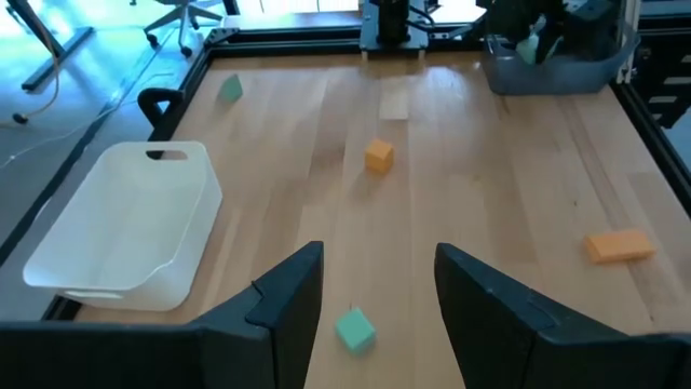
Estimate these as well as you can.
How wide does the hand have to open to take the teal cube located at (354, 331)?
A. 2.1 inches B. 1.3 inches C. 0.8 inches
B
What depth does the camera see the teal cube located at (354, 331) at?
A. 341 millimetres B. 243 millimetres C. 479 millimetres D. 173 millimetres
A
